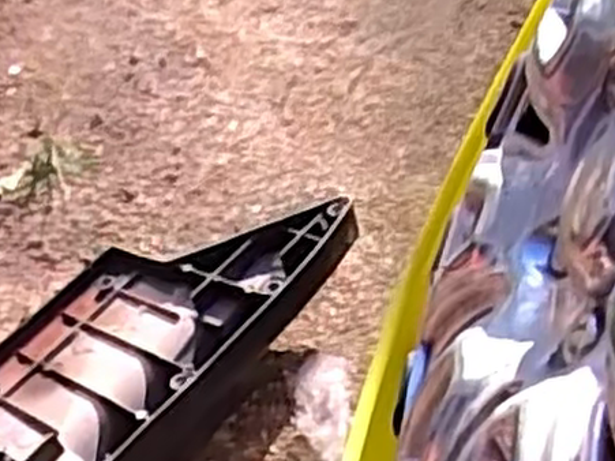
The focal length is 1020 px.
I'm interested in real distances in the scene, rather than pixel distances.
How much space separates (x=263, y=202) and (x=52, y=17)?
0.28 metres

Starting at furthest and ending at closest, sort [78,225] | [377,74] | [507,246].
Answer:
[377,74] → [78,225] → [507,246]

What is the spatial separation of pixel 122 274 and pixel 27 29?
29.1 cm

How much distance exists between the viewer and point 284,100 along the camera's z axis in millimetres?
795

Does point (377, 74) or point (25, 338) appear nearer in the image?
point (25, 338)

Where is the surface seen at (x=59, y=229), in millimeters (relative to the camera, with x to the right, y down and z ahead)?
(-176, 0, 722)

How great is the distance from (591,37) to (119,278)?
54.8 centimetres

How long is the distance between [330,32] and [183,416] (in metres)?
0.39

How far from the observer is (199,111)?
2.609 feet

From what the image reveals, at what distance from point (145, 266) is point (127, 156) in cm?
12.6

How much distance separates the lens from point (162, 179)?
0.75 metres

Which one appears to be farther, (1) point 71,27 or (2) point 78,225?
(1) point 71,27

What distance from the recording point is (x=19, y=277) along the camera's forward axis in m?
0.70

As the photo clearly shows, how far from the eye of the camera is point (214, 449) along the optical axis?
0.62 m

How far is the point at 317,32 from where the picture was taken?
84.1 centimetres

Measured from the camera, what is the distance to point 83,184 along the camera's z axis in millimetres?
750

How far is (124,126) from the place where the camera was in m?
0.79

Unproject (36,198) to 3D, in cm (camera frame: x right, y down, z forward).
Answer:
(-19.5, -2.3, 73.5)

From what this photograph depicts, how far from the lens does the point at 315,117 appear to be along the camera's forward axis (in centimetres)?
78.8

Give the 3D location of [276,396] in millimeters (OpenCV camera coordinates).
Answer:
(-20, 105, 636)

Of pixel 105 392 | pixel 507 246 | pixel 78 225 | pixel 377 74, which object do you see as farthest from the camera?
pixel 377 74

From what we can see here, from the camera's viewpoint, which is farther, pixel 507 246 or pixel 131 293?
pixel 131 293

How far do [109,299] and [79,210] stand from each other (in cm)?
9.0
